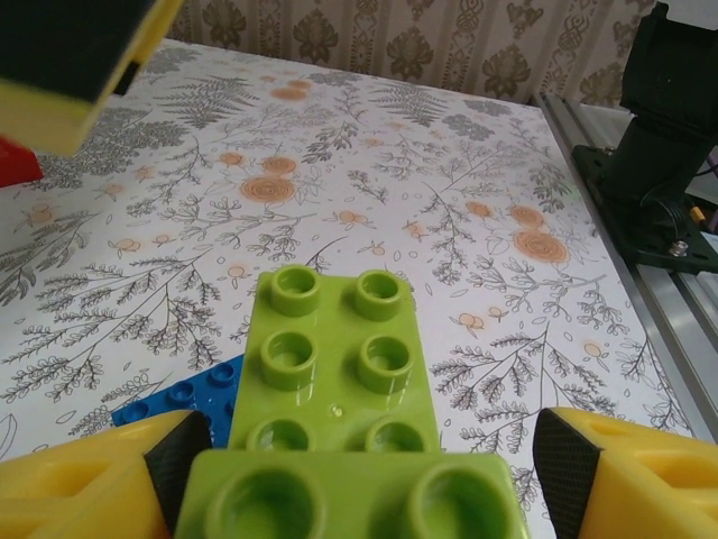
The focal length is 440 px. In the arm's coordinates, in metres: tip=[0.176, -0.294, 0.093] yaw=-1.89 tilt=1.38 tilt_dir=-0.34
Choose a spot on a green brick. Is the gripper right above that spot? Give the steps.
Green brick: pixel (348, 494)
Going straight down, the gripper lands at: (371, 430)
Error right in the picture ≈ -0.005 m
Error up in the picture ≈ -0.028 m
Picture right, in the arm's axes = (cos(yaw), sin(yaw)) = (cos(-1.89), sin(-1.89)) = (-0.314, -0.949)
Picture up, in the arm's axes = (-sin(yaw), cos(yaw)) = (0.949, -0.314)
Move = error right × picture right + error up × picture up = -0.005 × (-0.314, -0.949) + (-0.028) × (0.949, -0.314) = (-0.025, 0.014) m
New position = tip + move = (0.176, -0.294) + (-0.025, 0.014) = (0.151, -0.280) m
Distance to move = √((-0.025)² + 0.014²) = 0.029 m
Lined up (within 0.02 m)? 0.029 ≥ 0.02, so no
